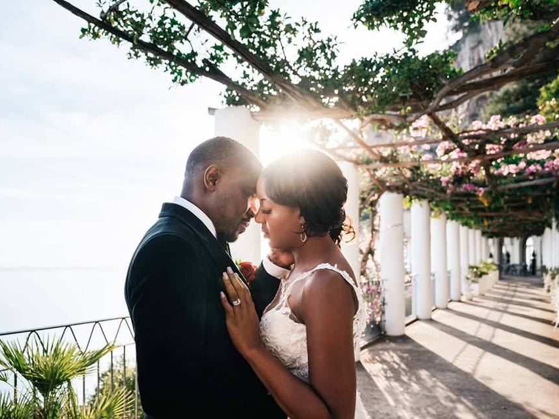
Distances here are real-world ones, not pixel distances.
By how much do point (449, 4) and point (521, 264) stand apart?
157 ft

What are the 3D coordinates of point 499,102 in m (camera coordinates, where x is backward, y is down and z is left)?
(-26.61, -6.44, -13.18)

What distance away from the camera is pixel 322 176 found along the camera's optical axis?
1897mm

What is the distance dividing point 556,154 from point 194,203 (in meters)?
10.2

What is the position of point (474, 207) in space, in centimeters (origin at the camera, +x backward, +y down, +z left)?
(-1587, -6, -699)

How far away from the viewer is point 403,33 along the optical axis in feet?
14.2

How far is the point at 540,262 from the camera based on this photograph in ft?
146

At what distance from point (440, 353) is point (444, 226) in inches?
312

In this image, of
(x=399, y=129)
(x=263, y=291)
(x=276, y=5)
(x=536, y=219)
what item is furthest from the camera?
(x=536, y=219)

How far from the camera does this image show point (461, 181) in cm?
1064

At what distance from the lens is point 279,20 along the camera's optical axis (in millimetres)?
3934

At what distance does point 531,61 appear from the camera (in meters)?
4.76

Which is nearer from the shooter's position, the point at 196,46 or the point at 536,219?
the point at 196,46

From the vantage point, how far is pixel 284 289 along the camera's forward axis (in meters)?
2.07

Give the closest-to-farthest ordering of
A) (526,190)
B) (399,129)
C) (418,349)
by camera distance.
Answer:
(399,129), (418,349), (526,190)

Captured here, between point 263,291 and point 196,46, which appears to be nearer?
point 263,291

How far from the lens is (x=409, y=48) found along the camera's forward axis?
15.2 ft

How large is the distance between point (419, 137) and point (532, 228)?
25423 mm

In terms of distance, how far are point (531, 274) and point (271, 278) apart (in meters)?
46.2

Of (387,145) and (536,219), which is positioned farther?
(536,219)

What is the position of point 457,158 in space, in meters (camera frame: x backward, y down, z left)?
(-8.26, -0.96, -3.32)

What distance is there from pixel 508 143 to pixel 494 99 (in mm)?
22118

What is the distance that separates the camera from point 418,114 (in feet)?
18.0
